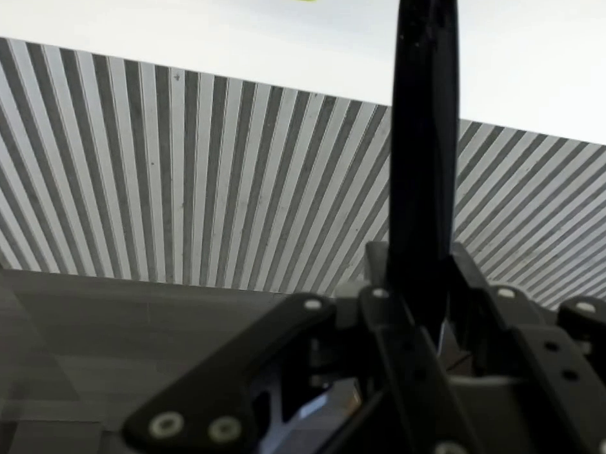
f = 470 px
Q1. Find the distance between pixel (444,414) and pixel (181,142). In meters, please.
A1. about 1.464 meters

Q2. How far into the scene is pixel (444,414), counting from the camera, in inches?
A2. about 2.9 inches

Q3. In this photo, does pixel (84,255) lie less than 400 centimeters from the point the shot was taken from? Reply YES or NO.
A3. YES

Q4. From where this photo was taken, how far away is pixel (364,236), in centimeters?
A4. about 193.4 centimeters

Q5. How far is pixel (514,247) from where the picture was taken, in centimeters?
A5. about 202.1 centimeters

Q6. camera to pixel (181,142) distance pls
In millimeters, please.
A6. about 1456 millimeters

